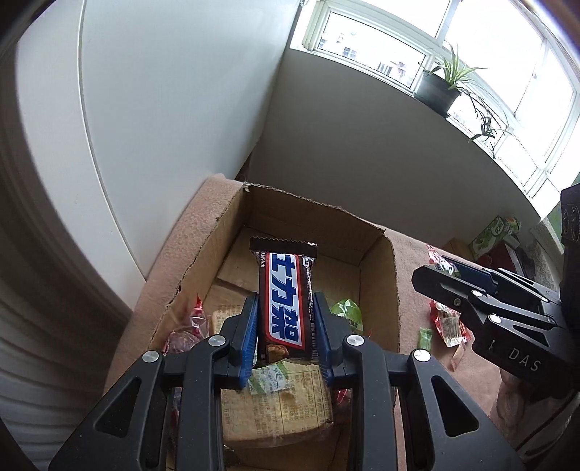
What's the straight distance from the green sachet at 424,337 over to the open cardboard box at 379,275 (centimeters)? 11.8 cm
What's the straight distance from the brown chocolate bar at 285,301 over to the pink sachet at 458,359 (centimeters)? 29.9 cm
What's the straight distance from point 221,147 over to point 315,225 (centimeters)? 21.9 cm
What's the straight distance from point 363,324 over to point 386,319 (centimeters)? 3.6 cm
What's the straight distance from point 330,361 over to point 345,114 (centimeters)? 69.7 cm
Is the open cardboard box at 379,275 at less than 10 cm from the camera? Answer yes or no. no
